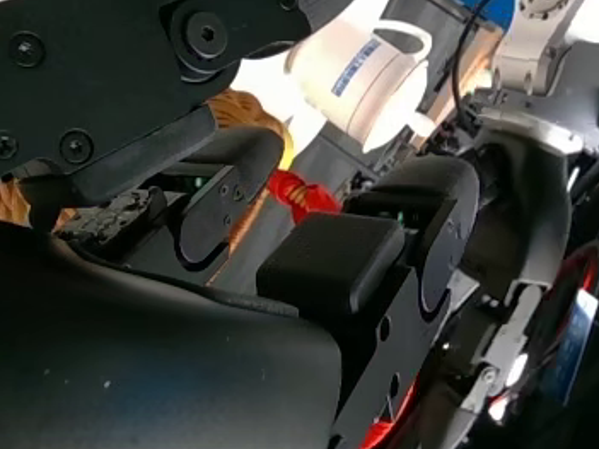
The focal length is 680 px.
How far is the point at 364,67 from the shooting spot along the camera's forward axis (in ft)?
1.703

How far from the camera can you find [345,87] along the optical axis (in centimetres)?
52.6

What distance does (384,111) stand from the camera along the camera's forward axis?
1.722 feet

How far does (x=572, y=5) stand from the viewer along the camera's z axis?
350mm
